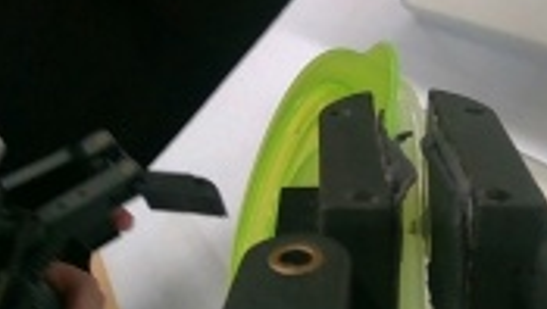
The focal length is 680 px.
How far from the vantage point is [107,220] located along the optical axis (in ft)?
1.083

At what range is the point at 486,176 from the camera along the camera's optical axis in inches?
3.23

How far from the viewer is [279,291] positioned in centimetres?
6.9

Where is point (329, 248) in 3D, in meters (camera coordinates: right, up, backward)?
(0.006, -0.010, -0.075)

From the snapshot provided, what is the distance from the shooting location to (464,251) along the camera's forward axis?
79 mm

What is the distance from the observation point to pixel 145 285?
17.82 inches

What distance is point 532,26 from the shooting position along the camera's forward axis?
294 mm

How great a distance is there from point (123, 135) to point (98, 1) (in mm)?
251

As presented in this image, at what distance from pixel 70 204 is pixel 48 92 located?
3.128ft

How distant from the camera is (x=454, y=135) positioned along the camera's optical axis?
0.094 metres

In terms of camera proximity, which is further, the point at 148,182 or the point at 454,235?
the point at 148,182

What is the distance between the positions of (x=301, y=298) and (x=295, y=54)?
1.358 ft

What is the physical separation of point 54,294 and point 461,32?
0.241 m

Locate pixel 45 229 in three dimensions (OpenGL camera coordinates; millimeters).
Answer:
(-100, -33, -316)

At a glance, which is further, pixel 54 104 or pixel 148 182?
pixel 54 104

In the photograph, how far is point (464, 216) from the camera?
79 millimetres

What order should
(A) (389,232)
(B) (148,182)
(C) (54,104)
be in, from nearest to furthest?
(A) (389,232)
(B) (148,182)
(C) (54,104)

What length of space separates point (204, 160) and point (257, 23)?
85.2cm

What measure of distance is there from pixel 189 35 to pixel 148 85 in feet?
0.391

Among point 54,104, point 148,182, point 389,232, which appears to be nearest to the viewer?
point 389,232

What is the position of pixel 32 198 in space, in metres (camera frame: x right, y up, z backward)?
(-0.125, -0.022, -0.372)

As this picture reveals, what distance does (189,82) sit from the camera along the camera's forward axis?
4.265 feet
